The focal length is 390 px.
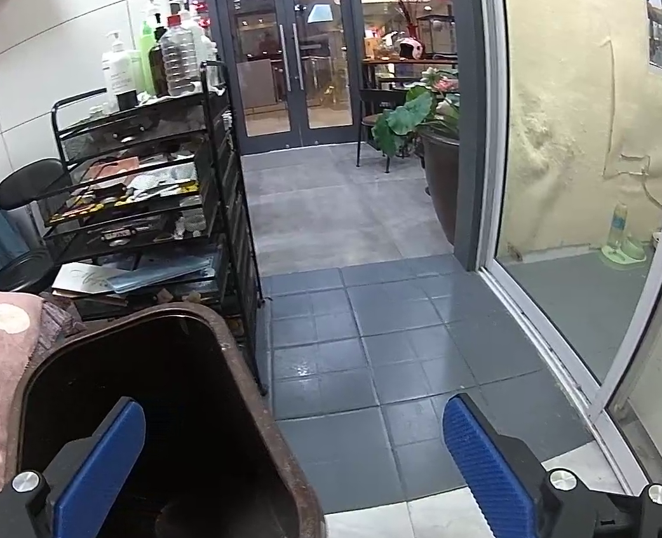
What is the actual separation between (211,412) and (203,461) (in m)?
0.103

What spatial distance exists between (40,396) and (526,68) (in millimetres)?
1539

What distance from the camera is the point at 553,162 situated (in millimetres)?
1322

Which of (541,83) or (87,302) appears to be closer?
(87,302)

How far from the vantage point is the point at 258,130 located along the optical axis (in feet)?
13.666

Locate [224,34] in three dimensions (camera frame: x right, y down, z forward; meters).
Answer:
(-1.072, -2.550, 3.556)

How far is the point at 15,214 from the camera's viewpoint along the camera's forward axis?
106.4 cm

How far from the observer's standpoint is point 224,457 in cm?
44.2

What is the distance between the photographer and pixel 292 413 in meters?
1.035

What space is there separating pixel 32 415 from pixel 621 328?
1.525m

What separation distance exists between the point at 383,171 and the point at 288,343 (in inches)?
88.91

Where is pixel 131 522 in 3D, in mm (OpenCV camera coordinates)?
(-245, 317, 366)

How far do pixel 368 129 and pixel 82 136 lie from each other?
143.92 inches

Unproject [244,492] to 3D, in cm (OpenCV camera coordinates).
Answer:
(-11.4, 30.6, 46.3)

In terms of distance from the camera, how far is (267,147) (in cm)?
418.0

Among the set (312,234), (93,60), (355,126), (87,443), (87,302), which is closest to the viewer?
(87,443)

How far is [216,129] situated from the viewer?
2.387 feet

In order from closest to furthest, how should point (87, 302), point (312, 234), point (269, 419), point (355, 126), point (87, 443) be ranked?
point (87, 443) → point (269, 419) → point (87, 302) → point (312, 234) → point (355, 126)

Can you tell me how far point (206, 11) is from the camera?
10.957ft

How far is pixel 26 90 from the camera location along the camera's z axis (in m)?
0.942

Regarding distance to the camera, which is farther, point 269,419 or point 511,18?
point 511,18

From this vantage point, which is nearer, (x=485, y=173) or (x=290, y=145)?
(x=485, y=173)

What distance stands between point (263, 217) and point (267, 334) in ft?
4.296
